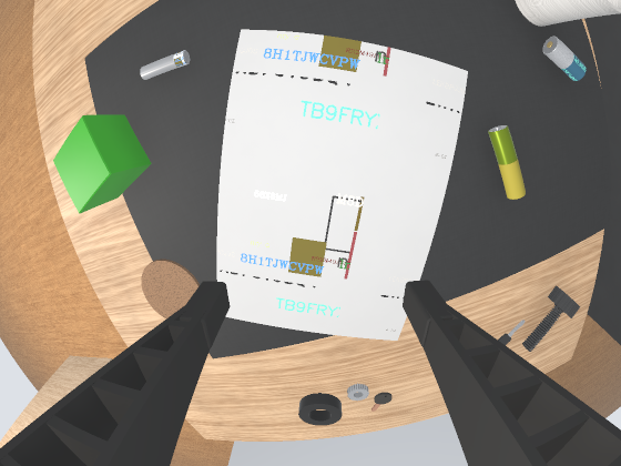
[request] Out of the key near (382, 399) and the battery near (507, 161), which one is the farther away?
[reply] key
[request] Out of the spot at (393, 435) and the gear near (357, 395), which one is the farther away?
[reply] spot at (393, 435)
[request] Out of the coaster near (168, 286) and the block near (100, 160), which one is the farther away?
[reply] coaster
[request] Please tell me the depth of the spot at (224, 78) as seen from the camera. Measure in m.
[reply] 0.215
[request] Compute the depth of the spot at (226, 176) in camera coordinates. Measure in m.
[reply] 0.246
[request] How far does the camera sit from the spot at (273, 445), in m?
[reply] 0.499
